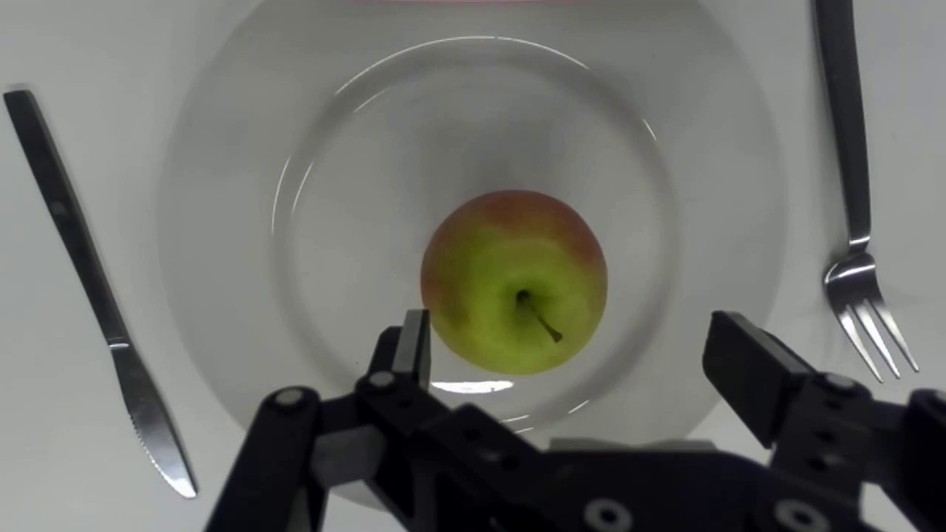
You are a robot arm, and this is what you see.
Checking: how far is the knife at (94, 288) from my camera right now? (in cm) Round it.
Approx. 23 centimeters
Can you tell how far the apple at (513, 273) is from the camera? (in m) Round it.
Approx. 0.16 meters
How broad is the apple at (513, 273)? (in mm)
Approx. 63 millimeters
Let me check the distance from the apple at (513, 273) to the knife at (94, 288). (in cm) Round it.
Approx. 19 centimeters
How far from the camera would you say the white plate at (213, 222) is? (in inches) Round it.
Approx. 8 inches
